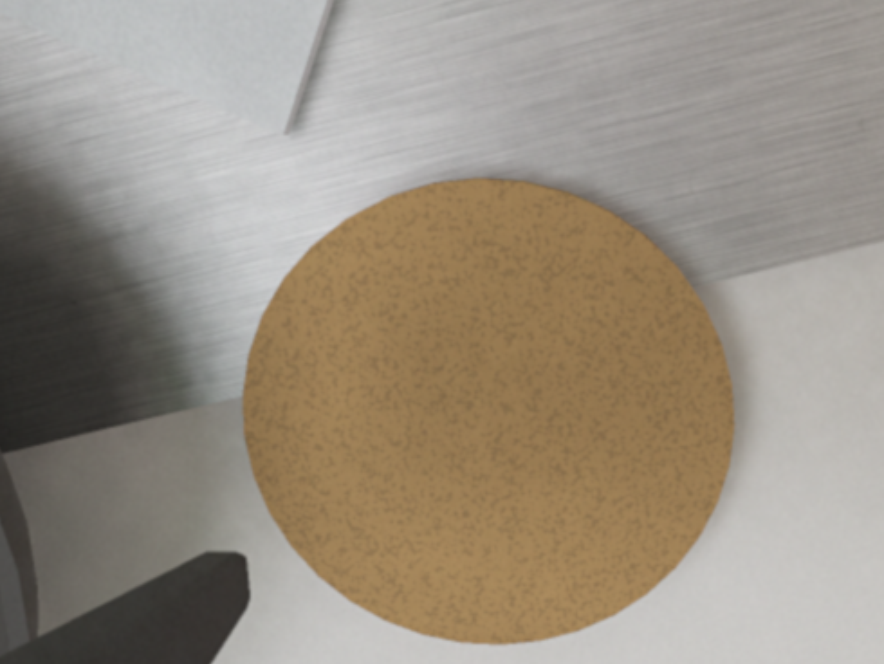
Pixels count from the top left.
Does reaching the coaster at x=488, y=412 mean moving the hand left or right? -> I'd say left.
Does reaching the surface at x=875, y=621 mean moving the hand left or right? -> I'd say right.
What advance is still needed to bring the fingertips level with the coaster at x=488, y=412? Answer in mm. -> Roughly 37 millimeters.
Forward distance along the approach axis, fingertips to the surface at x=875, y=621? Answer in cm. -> Approximately 4.7 centimeters.
